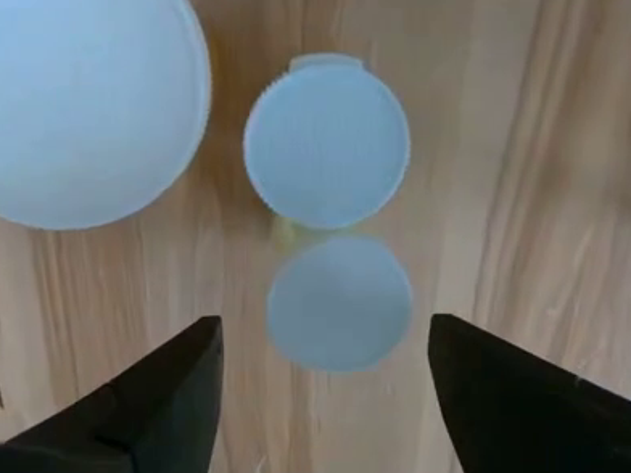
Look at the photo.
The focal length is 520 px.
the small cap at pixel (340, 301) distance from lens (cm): 9
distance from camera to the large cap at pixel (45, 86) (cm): 7
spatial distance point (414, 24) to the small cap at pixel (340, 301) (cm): 8
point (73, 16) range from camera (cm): 7
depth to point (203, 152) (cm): 14
